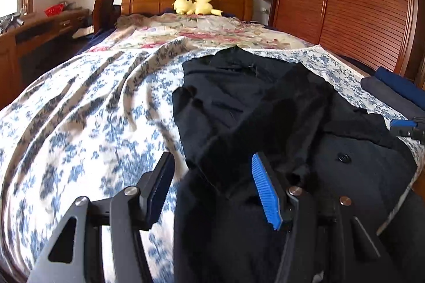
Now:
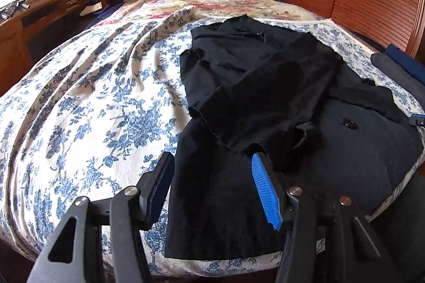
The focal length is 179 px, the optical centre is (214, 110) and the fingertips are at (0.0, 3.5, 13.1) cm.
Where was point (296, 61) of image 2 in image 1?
[291, 99]
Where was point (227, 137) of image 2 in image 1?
[225, 187]
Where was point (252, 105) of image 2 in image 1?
[248, 149]
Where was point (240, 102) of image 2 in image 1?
[237, 148]
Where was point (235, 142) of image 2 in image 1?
[234, 192]
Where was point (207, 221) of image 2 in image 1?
[211, 269]
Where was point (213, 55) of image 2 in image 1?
[206, 93]
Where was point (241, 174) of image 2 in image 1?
[241, 224]
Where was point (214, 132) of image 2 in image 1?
[212, 183]
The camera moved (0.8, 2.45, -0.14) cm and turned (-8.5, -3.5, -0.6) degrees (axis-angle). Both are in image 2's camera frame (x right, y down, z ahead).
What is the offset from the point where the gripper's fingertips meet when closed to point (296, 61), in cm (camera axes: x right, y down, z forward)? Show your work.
In image 1: (291, 99)
Lens distortion: too large to triangulate
Depth by eye: about 30.4 cm
Right of the camera: about 15.4 cm
Down from the camera: about -9.2 cm
From the fingertips = (right, down, depth) - fingertips = (15.4, -9.2, 30.4) - (0.0, 3.5, 13.1) = (15.4, -12.7, 17.3) cm
Between the fingers? no
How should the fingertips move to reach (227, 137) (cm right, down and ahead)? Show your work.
In image 1: (225, 187)
Lens distortion: too large to triangulate
Depth by eye: about 17.4 cm
Right of the camera = (x - centre x) * depth / focal length = (227 - 214) * 17.4 / 179 = 1.3 cm
Down from the camera = (y - centre y) * depth / focal length = (137 - 110) * 17.4 / 179 = 2.6 cm
From the fingertips = (right, down, depth) - fingertips = (1.3, 2.6, 17.4) - (0.0, 3.5, 13.1) = (1.3, -0.9, 4.3) cm
Between the fingers? no
